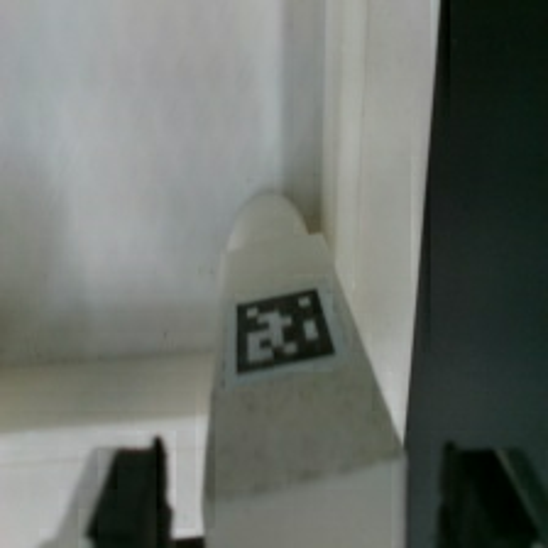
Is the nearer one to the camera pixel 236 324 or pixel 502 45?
pixel 236 324

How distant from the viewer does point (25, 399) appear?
0.133 metres

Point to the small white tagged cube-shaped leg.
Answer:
[289, 368]

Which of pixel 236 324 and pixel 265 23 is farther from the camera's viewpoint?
pixel 265 23

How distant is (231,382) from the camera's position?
0.076 metres

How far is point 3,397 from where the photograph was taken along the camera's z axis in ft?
0.441

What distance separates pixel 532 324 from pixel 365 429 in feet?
0.446

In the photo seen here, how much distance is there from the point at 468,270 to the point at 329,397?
4.31 inches

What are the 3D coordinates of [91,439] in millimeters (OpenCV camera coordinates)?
(-60, 31, 126)

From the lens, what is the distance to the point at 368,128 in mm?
112

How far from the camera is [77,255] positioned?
13.8 centimetres

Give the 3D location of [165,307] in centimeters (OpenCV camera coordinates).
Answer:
(-4.2, 0.8, 14.4)

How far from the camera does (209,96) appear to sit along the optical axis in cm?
13.1

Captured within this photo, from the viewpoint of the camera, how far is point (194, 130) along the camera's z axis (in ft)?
0.435

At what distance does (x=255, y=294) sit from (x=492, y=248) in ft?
0.354

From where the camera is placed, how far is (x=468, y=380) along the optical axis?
0.546ft

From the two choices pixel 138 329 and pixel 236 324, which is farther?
pixel 138 329

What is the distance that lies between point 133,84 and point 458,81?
11.4 centimetres
